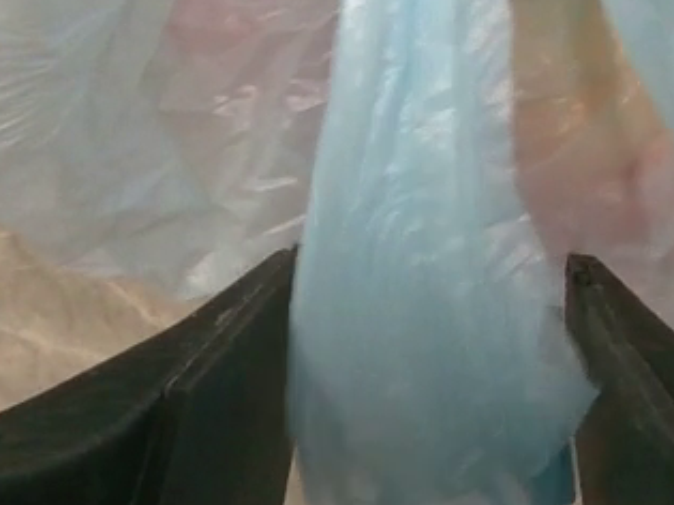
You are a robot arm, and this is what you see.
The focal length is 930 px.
Order the surface at <615, 454> and the surface at <420, 366> by distance to the camera: which is closest? Reply in plain English. Answer: Of the two, the surface at <615, 454> and the surface at <420, 366>, the one nearest the camera is the surface at <615, 454>.
Of the surface at <414, 493> and the surface at <433, 103>, which lies nearer to the camera? Reply in plain English. Answer: Of the surface at <414, 493> and the surface at <433, 103>, the one in front from the camera's view is the surface at <433, 103>.
Compare the depth of the surface at <448, 63> and the surface at <54, 270>; which is closer to the camera? Reply in plain English. Answer: Comparing the surface at <448, 63> and the surface at <54, 270>, the smaller distance from the camera belongs to the surface at <448, 63>.
From this vantage point, how far off is the surface at <471, 50>? I need it in millimetres. Reply in plain English. Answer: Along the camera's viewing axis, the surface at <471, 50> is 119 mm out.
